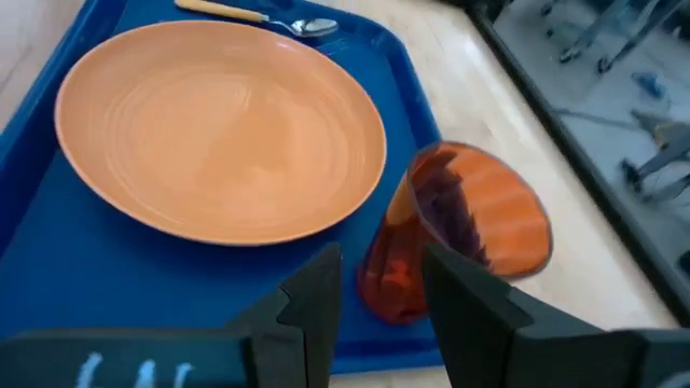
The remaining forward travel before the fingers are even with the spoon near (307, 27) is 0.39 m.
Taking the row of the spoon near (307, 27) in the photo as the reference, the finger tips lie below it.
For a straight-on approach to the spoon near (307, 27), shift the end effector 0.06 m to the left and 0.10 m up.
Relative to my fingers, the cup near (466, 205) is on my right.
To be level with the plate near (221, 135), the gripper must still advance 0.20 m.
